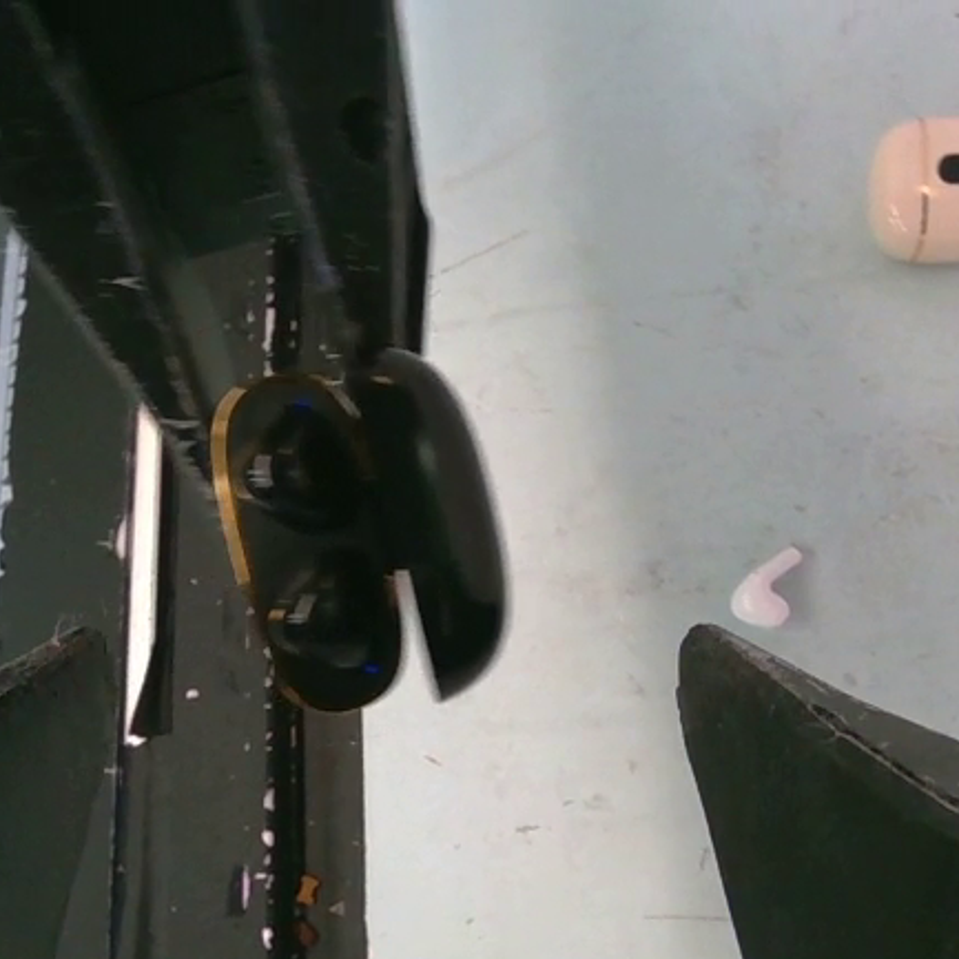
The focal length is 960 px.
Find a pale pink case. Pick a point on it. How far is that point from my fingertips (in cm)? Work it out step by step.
Where the fingertips would meet: at (390, 648), depth ≈ 14.9 cm
Pale pink case: at (944, 165), depth ≈ 32.7 cm
Ahead = object depth − fingertip depth = 32.7 − 14.9 = 17.8 cm
Right of the fingertips ≈ 19.1 cm
Down from the fingertips ≈ -14.5 cm
Distance = √(ahead² + right² + down²) = √(17.8² + 19.1² + (-14.5)²) = 29.9 cm
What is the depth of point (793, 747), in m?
0.105
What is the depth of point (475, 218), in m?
0.392
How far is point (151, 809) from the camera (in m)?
0.352
